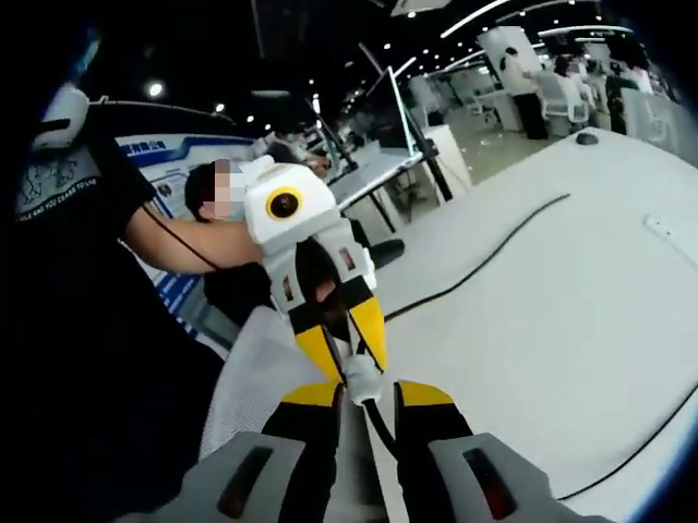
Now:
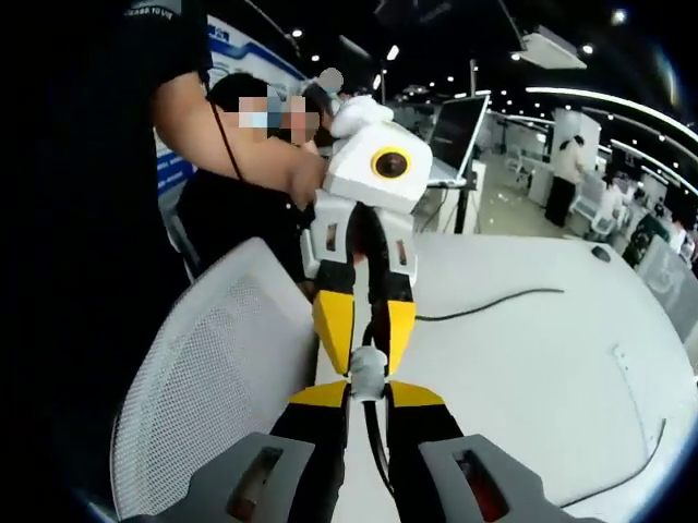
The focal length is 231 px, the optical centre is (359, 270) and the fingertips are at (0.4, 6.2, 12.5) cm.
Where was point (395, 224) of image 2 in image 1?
[333, 238]
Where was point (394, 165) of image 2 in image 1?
[285, 204]
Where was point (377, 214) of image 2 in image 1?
[317, 240]
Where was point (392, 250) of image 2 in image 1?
[338, 262]
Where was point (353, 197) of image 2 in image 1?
[288, 244]
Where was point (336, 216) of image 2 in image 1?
[285, 268]
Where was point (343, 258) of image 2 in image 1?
[301, 300]
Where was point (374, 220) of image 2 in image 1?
[317, 248]
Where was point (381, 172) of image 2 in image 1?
[281, 216]
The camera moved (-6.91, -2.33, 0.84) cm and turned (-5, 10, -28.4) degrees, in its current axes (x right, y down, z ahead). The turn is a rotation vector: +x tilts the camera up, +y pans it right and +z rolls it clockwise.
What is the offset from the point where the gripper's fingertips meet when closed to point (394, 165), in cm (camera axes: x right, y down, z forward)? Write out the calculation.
Same point in image 1: (285, 204)
Lens distortion: small
With the camera's turn undone = (285, 204) rotated by (5, -10, 28.4) degrees = (287, 137)
Shift in x = 287 - 394 = -107 px
Pixels from centre = 287 - 359 = -72 px
Depth = (focal length * move right - pixels from centre * move ahead) / shift = (231 * (-6.91) - (-72) * 0.84) / (-107) = (-1596.21 - (-60.48)) / (-107) = -1535.73 / (-107) = 14.4 cm
Right of the camera ~ 2.4 cm
Down from the camera ~ -7.2 cm
From the fingertips = (right, down, depth) - fingertips = (2.4, -7.2, 14.4) - (0.4, 6.2, 12.5) = (2.0, -13.4, 1.9) cm
Is that point where the fingertips would close? no
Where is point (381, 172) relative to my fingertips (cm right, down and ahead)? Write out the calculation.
Same point in image 1: (281, 216)
Lens distortion: small
With the camera's turn undone = (281, 216) rotated by (5, -10, 28.4) degrees = (276, 146)
Shift in x = 276 - 381 = -105 px
Pixels from centre = 276 - 359 = -83 px
Depth = (focal length * move right - pixels from centre * move ahead) / shift = (231 * (-6.91) - (-83) * 0.84) / (-105) = (-1596.21 - (-69.72)) / (-105) = -1526.49 / (-105) = 14.5 cm
Right of the camera ~ 1.5 cm
Down from the camera ~ -6.6 cm
From the fingertips = (right, down, depth) - fingertips = (1.5, -6.6, 14.5) - (0.4, 6.2, 12.5) = (1.1, -12.8, 2.0) cm
Is that point where the fingertips would close? no
